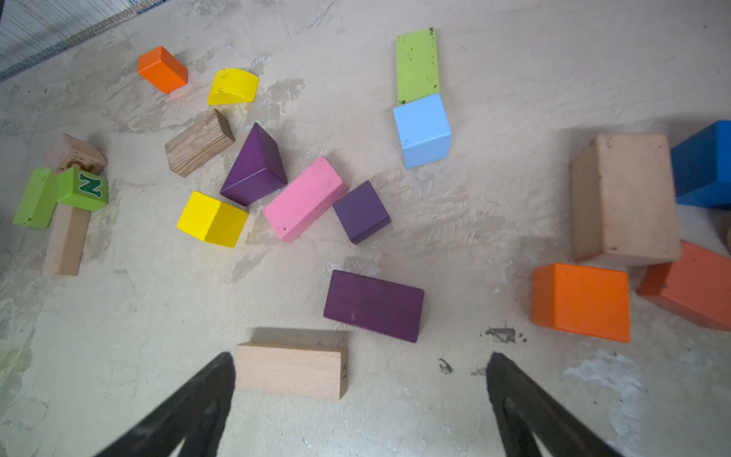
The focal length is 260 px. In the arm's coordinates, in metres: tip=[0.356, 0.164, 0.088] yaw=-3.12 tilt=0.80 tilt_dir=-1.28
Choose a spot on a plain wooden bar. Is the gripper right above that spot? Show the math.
Plain wooden bar: pixel (290, 369)
Spot straight below the gripper: (394, 348)
Offset right in the image ~ -0.064 m
Offset up in the image ~ -0.013 m
Image right, in the arm's axes = (cos(yaw), sin(yaw)) = (cos(-3.12), sin(-3.12)) = (-1.000, -0.022)
Image up, in the arm's axes = (-sin(yaw), cos(yaw)) = (0.022, -1.000)
Move = offset right * image right + offset up * image up = -0.064 * (-1.000, -0.022) + (-0.013) * (0.022, -1.000) = (0.064, 0.014) m
Goal = tip + move = (0.356, 0.164) + (0.064, 0.014) = (0.420, 0.178) m
Length of the move = sqrt(0.064**2 + 0.014**2) = 0.066 m
Lined up (within 0.02 m)? 0.066 >= 0.02, so no
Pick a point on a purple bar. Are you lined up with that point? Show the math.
Purple bar: pixel (373, 305)
Spot straight below the gripper: (394, 348)
Offset right in the image ~ -0.009 m
Offset up in the image ~ 0.024 m
Image right, in the arm's axes = (cos(yaw), sin(yaw)) = (cos(-3.12), sin(-3.12)) = (-1.000, -0.022)
Image up, in the arm's axes = (-sin(yaw), cos(yaw)) = (0.022, -1.000)
Move = offset right * image right + offset up * image up = -0.009 * (-1.000, -0.022) + 0.024 * (0.022, -1.000) = (0.010, -0.024) m
Goal = tip + move = (0.356, 0.164) + (0.010, -0.024) = (0.366, 0.140) m
Length of the move = sqrt(0.010**2 + (-0.024)**2) = 0.026 m
Lined up (within 0.02 m)? 0.026 >= 0.02, so no
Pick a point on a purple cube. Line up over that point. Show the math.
Purple cube: pixel (361, 211)
Spot straight below the gripper: (394, 348)
Offset right in the image ~ -0.017 m
Offset up in the image ~ 0.081 m
Image right, in the arm's axes = (cos(yaw), sin(yaw)) = (cos(-3.12), sin(-3.12)) = (-1.000, -0.022)
Image up, in the arm's axes = (-sin(yaw), cos(yaw)) = (0.022, -1.000)
Move = offset right * image right + offset up * image up = -0.017 * (-1.000, -0.022) + 0.081 * (0.022, -1.000) = (0.019, -0.081) m
Goal = tip + move = (0.356, 0.164) + (0.019, -0.081) = (0.375, 0.083) m
Length of the move = sqrt(0.019**2 + (-0.081)**2) = 0.083 m
Already lined up (within 0.02 m)? 0.083 >= 0.02, so no
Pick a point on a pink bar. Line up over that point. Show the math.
Pink bar: pixel (305, 198)
Spot straight below the gripper: (394, 348)
Offset right in the image ~ -0.060 m
Offset up in the image ~ 0.095 m
Image right, in the arm's axes = (cos(yaw), sin(yaw)) = (cos(-3.12), sin(-3.12)) = (-1.000, -0.022)
Image up, in the arm's axes = (-sin(yaw), cos(yaw)) = (0.022, -1.000)
Move = offset right * image right + offset up * image up = -0.060 * (-1.000, -0.022) + 0.095 * (0.022, -1.000) = (0.062, -0.094) m
Goal = tip + move = (0.356, 0.164) + (0.062, -0.094) = (0.418, 0.070) m
Length of the move = sqrt(0.062**2 + (-0.094)**2) = 0.113 m
Already lined up (within 0.02 m)? 0.113 >= 0.02, so no
